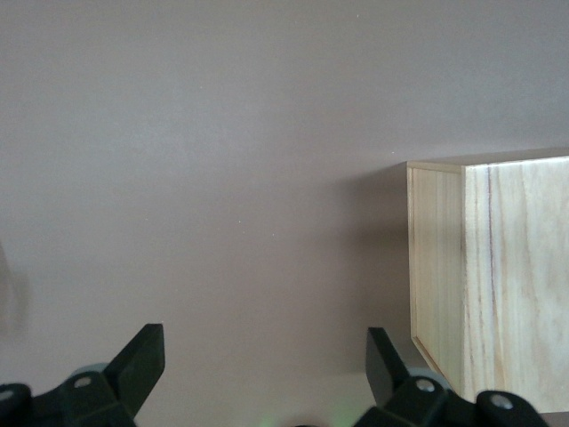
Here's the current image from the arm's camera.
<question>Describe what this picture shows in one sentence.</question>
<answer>A pale wooden box with visible grain sits at the right of a plain greyish surface, with two dark gripper fingers reaching in from the bottom edge.</answer>
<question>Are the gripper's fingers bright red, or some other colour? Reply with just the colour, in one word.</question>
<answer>Black</answer>
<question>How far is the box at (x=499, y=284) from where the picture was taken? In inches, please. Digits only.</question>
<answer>17.0</answer>
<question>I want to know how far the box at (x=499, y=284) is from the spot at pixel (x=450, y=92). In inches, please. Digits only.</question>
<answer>13.5</answer>
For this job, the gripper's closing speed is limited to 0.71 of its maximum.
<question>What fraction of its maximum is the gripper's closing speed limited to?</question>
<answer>0.71 of maximum</answer>
